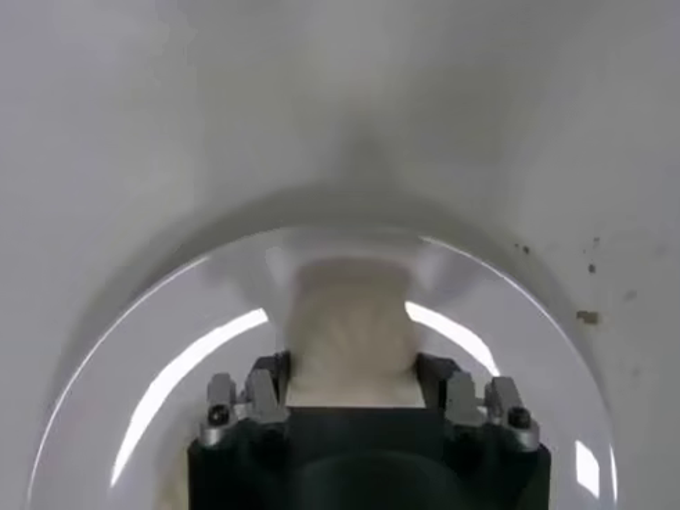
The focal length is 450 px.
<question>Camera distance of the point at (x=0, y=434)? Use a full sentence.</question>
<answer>Looking through the camera, the point at (x=0, y=434) is about 0.242 m away.</answer>
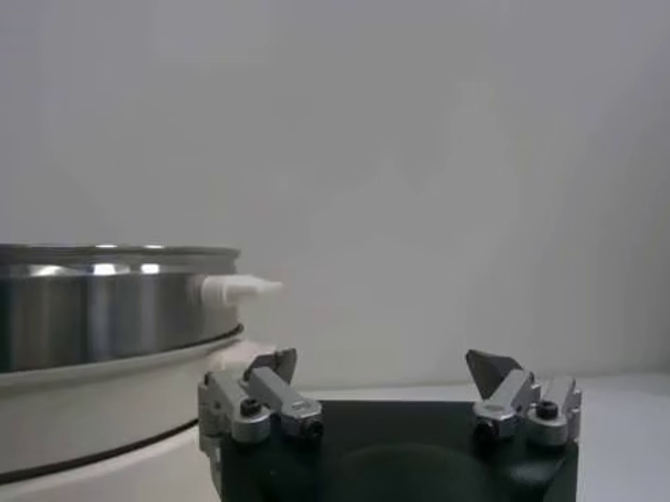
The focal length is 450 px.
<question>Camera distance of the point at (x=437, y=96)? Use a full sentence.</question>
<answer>Looking through the camera, the point at (x=437, y=96) is about 0.602 m away.</answer>
